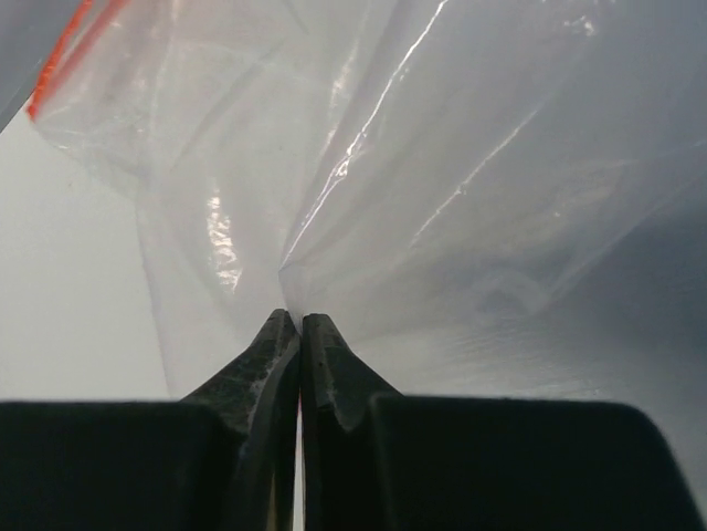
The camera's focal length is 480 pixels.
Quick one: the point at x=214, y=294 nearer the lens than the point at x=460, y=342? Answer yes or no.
No.

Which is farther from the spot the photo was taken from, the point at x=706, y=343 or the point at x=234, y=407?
point at x=706, y=343

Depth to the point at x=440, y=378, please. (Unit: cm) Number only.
19.0

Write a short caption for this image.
Gripper pinching a clear plastic bag

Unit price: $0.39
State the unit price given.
$0.39

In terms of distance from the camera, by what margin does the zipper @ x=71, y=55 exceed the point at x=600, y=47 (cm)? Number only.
12.1

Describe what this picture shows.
A dark two-fingered gripper pinches a clear plastic bag with a red-orange strip along one edge, above a white and grey surface.

